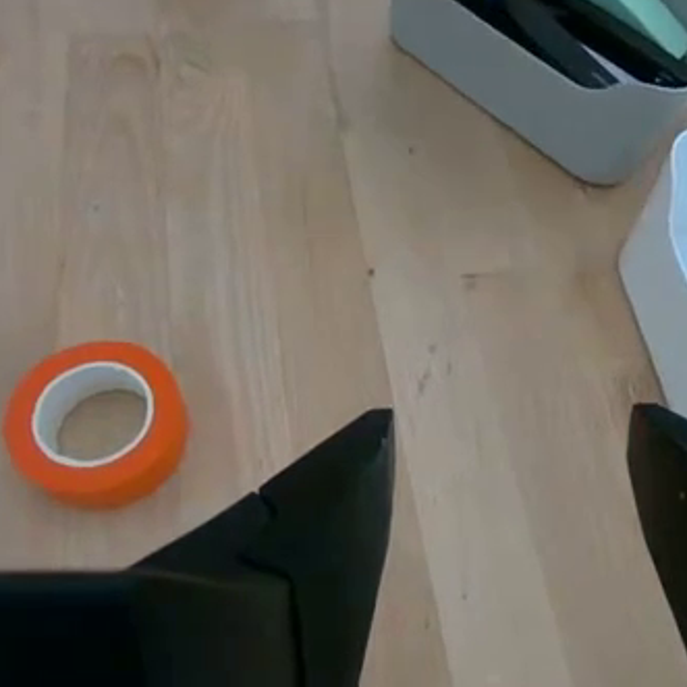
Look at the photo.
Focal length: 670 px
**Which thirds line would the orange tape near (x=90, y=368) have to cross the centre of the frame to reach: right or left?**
right

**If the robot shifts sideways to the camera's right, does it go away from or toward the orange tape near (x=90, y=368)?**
away from

